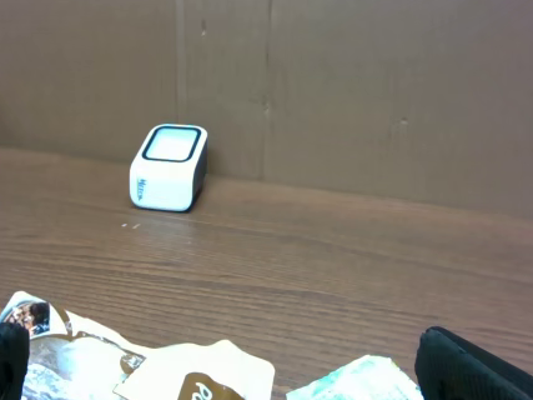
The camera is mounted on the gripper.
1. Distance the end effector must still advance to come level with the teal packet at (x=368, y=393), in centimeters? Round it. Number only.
11
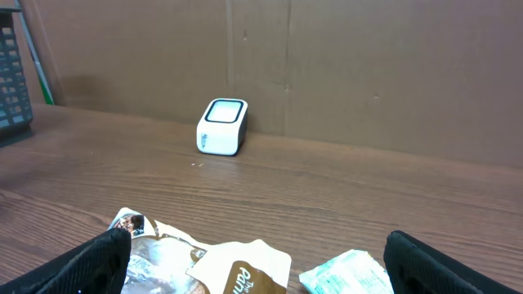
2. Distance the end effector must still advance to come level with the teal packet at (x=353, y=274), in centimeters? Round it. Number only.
11
